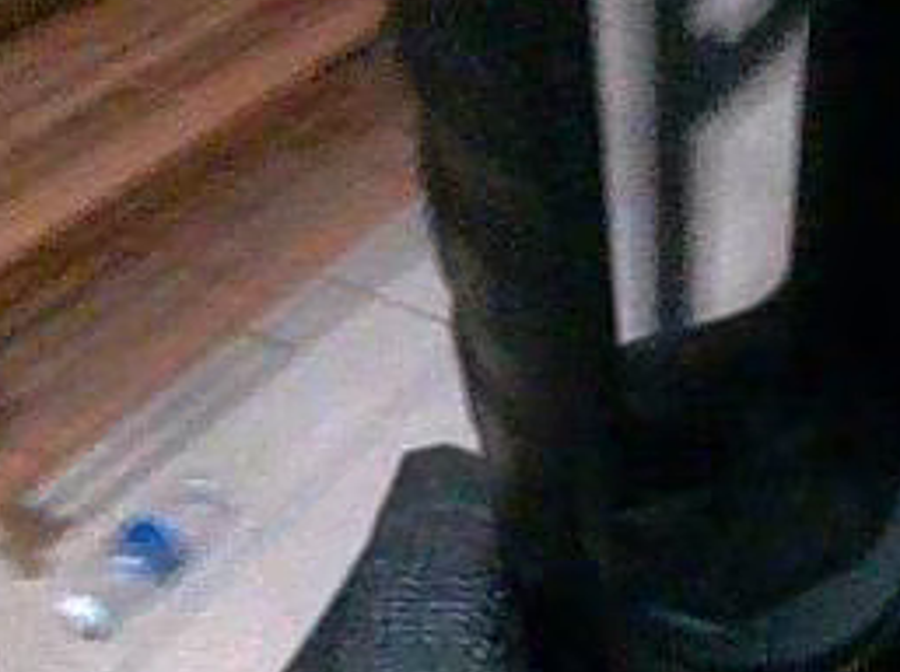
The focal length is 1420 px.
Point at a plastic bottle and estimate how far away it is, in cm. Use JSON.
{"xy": [152, 547], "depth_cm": 101.8}
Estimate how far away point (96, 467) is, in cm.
112.4
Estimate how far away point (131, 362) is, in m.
1.165
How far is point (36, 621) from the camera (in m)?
1.019
